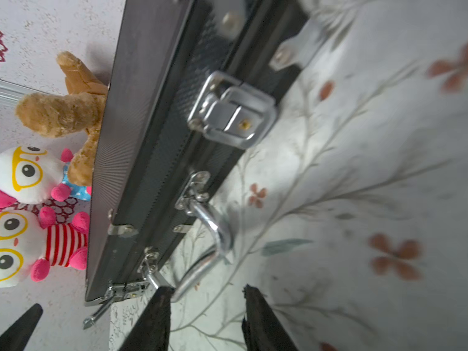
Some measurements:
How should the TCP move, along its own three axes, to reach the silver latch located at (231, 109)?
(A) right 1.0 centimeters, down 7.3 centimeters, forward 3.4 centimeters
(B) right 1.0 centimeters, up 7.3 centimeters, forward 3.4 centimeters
(B) right 1.0 centimeters, up 7.3 centimeters, forward 3.4 centimeters
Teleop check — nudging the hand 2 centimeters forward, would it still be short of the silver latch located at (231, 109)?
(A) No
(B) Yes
(B) Yes
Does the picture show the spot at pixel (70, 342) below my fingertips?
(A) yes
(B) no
(A) yes
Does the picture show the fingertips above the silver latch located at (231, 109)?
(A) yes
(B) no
(B) no
